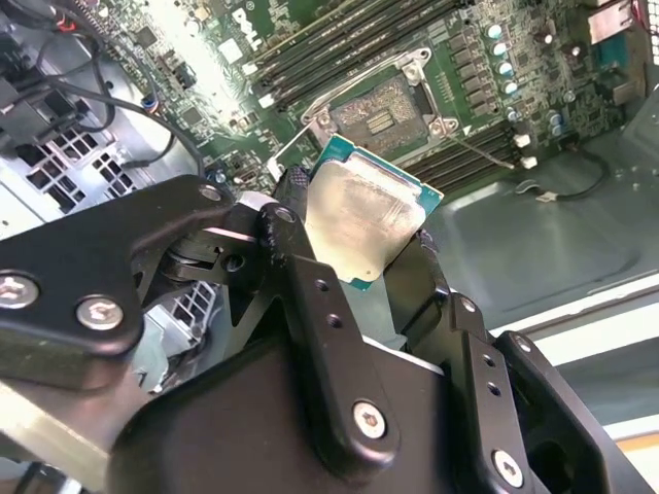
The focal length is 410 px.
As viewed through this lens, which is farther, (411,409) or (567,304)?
(567,304)

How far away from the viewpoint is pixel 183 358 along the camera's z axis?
34.5cm

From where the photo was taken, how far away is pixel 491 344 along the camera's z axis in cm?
11.2

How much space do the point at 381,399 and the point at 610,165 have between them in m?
0.295

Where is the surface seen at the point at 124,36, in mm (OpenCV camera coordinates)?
(-139, -142, 276)

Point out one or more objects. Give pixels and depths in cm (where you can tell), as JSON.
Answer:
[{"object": "cpu", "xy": [366, 220], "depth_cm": 14.3}, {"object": "thin wire lever", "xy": [483, 153]}]

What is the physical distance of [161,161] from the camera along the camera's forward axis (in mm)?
343

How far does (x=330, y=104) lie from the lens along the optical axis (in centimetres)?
29.8

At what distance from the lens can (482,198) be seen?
13.20 inches

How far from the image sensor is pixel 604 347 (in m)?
0.224

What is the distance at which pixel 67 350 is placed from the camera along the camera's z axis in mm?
54

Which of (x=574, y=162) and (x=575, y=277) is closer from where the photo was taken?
(x=575, y=277)

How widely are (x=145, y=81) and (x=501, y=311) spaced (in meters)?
0.287

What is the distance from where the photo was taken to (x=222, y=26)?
271 mm

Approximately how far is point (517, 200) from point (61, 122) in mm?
317

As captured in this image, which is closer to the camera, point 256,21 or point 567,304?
point 567,304

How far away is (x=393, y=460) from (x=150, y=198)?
0.235 ft

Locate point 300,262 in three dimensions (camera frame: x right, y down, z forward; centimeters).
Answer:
(-0.6, 0.4, 9.0)
